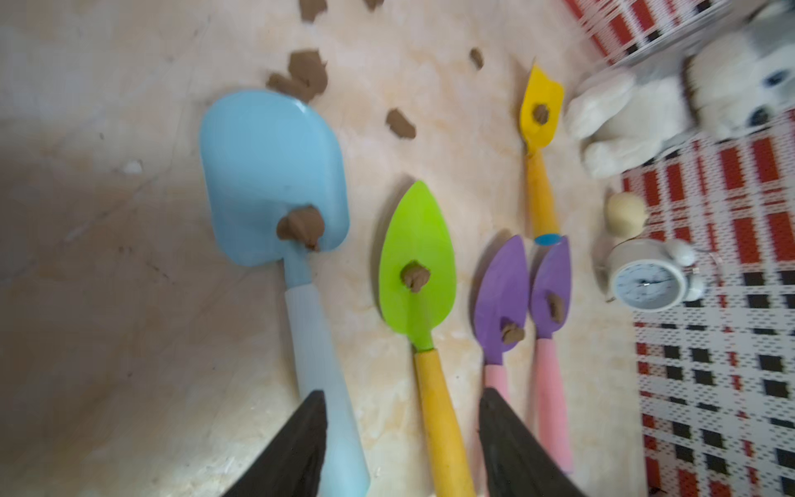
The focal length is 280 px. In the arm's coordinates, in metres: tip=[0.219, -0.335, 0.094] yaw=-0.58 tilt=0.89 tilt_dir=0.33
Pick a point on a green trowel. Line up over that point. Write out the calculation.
Green trowel: at (417, 259)
Spot straight below the gripper: (328, 369)
Offset right in the image ~ 0.073 m
Offset up in the image ~ 0.061 m
Image right, in the arm's axes = (cos(yaw), sin(yaw)) = (cos(-0.58), sin(-0.58)) = (0.836, -0.548)
Image up, in the arm's axes = (-sin(yaw), cos(yaw)) = (0.548, 0.836)
Move = offset right * image right + offset up * image up = 0.073 * (0.836, -0.548) + 0.061 * (0.548, 0.836) = (0.094, 0.011) m
Goal = tip + move = (0.219, -0.335) + (0.094, 0.011) = (0.313, -0.324) m
Distance to move = sqrt(0.094**2 + 0.011**2) = 0.095 m
Lined up to begin with (within 0.02 m)? 0.095 >= 0.02, so no
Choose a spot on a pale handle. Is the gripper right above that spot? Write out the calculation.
Pale handle: at (343, 477)
Spot straight below the gripper: (328, 369)
Offset right in the image ~ 0.007 m
Offset up in the image ~ -0.045 m
Image right, in the arm's axes = (cos(yaw), sin(yaw)) = (cos(-0.58), sin(-0.58)) = (0.836, -0.548)
Image up, in the arm's axes = (-sin(yaw), cos(yaw)) = (0.548, 0.836)
Move = offset right * image right + offset up * image up = 0.007 * (0.836, -0.548) + (-0.045) * (0.548, 0.836) = (-0.019, -0.041) m
Goal = tip + move = (0.219, -0.335) + (-0.019, -0.041) = (0.200, -0.376) m
Distance to move = sqrt((-0.019)**2 + (-0.041)**2) = 0.045 m
Lined up (within 0.02 m)? 0.045 >= 0.02, so no
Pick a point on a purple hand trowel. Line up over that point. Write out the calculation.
Purple hand trowel: at (503, 294)
Spot straight below the gripper: (328, 369)
Offset right in the image ~ 0.168 m
Offset up in the image ~ 0.038 m
Image right, in the arm's axes = (cos(yaw), sin(yaw)) = (cos(-0.58), sin(-0.58)) = (0.836, -0.548)
Image up, in the arm's axes = (-sin(yaw), cos(yaw)) = (0.548, 0.836)
Move = offset right * image right + offset up * image up = 0.168 * (0.836, -0.548) + 0.038 * (0.548, 0.836) = (0.161, -0.060) m
Goal = tip + move = (0.219, -0.335) + (0.161, -0.060) = (0.380, -0.395) m
Distance to move = sqrt(0.161**2 + (-0.060)**2) = 0.172 m
Lined up to begin with (within 0.02 m)? 0.172 >= 0.02, so no
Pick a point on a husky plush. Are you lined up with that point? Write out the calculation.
Husky plush: at (719, 90)
Spot straight below the gripper: (328, 369)
Offset right in the image ~ 0.365 m
Offset up in the image ~ 0.237 m
Image right, in the arm's axes = (cos(yaw), sin(yaw)) = (cos(-0.58), sin(-0.58)) = (0.836, -0.548)
Image up, in the arm's axes = (-sin(yaw), cos(yaw)) = (0.548, 0.836)
Move = offset right * image right + offset up * image up = 0.365 * (0.836, -0.548) + 0.237 * (0.548, 0.836) = (0.435, -0.002) m
Goal = tip + move = (0.219, -0.335) + (0.435, -0.002) = (0.654, -0.337) m
Distance to move = sqrt(0.435**2 + (-0.002)**2) = 0.435 m
Lined up (within 0.02 m)? 0.435 >= 0.02, so no
